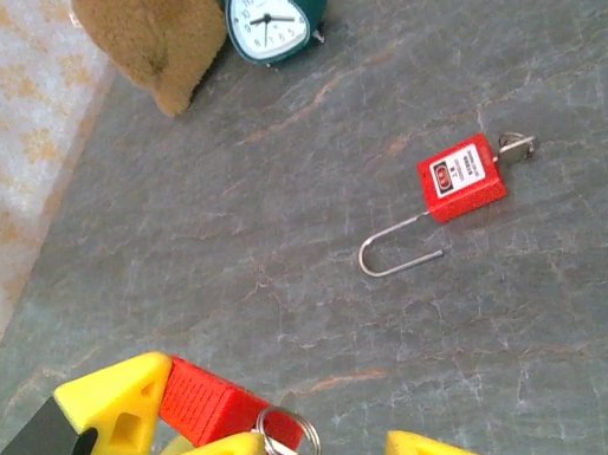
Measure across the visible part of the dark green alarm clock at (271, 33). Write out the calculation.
True size ≈ 8.8 cm
Edge pixels: (228, 33), (321, 33)
Apparent size = 321 - 228 = 93 px
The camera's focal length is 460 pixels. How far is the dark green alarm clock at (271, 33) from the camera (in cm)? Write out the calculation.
Distance = focal length × true size / apparent size = 460 × 8.8 / 93 = 43.5 cm
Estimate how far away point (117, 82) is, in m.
0.701
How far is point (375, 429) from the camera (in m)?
0.274
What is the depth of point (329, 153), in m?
0.380
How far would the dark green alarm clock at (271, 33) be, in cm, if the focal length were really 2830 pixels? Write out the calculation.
Distance = focal length × true size / apparent size = 2830 × 8.8 / 93 = 267.8 cm
